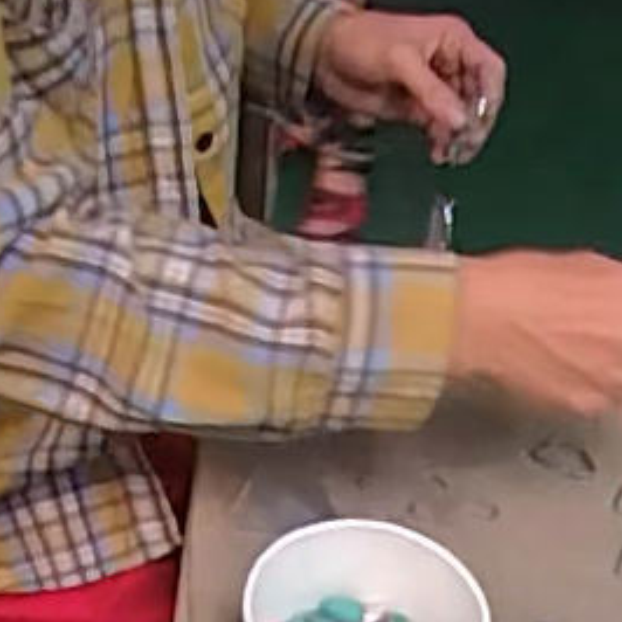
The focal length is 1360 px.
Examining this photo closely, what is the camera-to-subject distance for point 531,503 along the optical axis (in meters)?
0.662

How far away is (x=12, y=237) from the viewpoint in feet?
1.867

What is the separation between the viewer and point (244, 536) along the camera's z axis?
0.633 metres

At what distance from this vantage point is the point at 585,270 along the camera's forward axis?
1.945 feet

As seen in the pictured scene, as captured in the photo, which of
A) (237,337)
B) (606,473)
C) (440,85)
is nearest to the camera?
(237,337)

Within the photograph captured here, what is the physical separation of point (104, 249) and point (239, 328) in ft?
0.211

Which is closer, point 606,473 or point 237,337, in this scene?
point 237,337

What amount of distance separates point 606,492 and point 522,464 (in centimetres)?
4.5

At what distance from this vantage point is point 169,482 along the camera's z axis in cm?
79.0

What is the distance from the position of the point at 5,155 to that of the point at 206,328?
0.358 ft

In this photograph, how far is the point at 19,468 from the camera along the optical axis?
0.732m

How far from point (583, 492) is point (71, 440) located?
26.9 cm

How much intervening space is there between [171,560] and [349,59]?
11.93 inches

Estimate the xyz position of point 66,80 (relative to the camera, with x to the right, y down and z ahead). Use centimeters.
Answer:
(-11.1, -10.4, 64.1)

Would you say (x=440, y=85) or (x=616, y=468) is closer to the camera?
(x=616, y=468)

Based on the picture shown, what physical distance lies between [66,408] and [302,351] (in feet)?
0.353

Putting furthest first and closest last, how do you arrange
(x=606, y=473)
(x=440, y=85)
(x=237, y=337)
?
(x=440, y=85)
(x=606, y=473)
(x=237, y=337)

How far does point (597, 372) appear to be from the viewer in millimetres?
591

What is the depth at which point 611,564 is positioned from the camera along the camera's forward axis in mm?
627

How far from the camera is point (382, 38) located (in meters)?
0.789

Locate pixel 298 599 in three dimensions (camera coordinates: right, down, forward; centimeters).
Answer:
(-0.6, 12.0, 55.8)

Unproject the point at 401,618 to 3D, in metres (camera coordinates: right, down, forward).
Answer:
(0.038, 0.129, 0.559)

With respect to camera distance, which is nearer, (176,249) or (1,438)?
(176,249)
